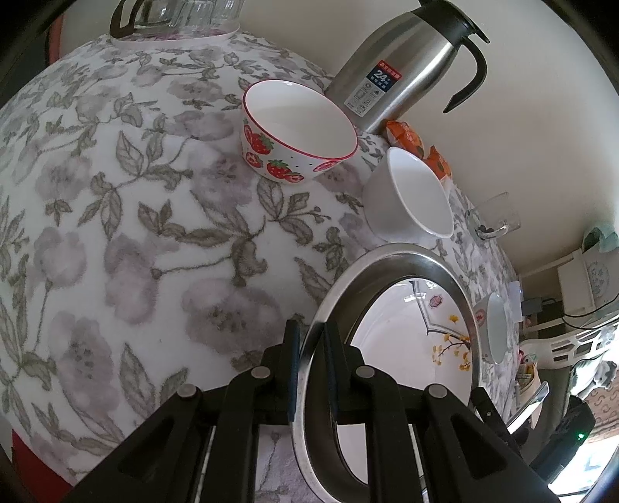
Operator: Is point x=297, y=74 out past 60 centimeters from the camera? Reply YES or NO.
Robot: NO.
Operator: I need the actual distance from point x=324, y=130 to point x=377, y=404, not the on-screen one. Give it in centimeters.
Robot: Roughly 24.7 centimeters in a straight line.
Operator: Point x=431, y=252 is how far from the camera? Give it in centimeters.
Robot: Roughly 19.5 centimeters from the viewpoint.
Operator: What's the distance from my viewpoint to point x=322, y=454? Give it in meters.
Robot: Close to 0.105 meters.
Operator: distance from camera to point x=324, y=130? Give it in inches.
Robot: Point x=324, y=130 sits about 8.8 inches away.
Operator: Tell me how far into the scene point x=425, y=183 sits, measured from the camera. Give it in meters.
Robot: Roughly 0.266 meters from the viewpoint.
